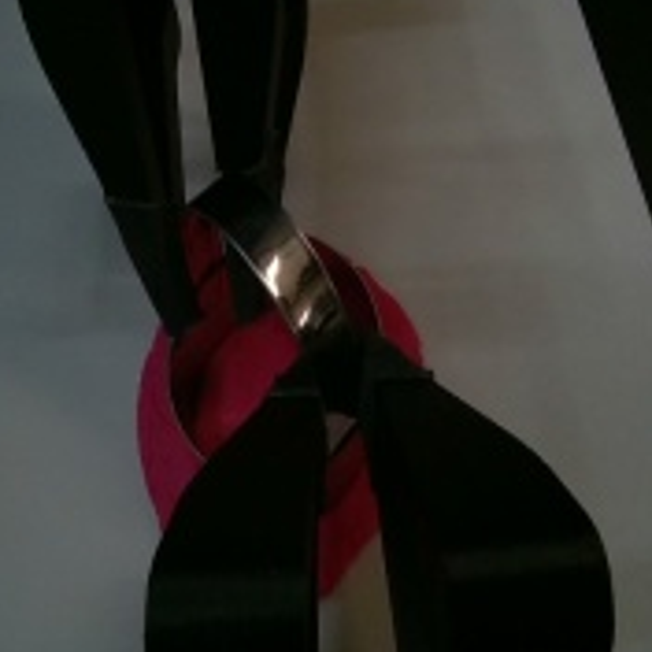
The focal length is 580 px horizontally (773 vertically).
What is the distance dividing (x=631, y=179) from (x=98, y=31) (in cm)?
16.0

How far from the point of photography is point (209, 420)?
14.1cm

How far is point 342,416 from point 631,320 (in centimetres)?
9.1

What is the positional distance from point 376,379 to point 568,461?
66 millimetres

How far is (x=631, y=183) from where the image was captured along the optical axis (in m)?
0.184

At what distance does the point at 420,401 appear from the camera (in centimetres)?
11.1

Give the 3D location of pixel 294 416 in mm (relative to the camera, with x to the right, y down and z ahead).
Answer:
(-7, 14, 119)

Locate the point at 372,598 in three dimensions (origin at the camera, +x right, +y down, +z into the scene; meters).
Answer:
(0.011, 0.048, 0.137)

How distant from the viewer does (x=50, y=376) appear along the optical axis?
0.161 m

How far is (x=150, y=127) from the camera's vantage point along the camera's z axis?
123 millimetres

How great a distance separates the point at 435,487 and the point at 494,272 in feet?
0.309

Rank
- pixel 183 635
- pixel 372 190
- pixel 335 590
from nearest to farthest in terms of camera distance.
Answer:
pixel 183 635 → pixel 335 590 → pixel 372 190

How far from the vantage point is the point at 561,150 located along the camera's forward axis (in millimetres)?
188

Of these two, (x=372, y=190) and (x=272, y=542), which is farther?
(x=372, y=190)

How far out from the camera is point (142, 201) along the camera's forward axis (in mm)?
128

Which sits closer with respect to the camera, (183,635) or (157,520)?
(183,635)

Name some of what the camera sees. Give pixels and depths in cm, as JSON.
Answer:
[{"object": "dough", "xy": [190, 446], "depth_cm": 13.4}]

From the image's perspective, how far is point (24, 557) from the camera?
14.3 centimetres
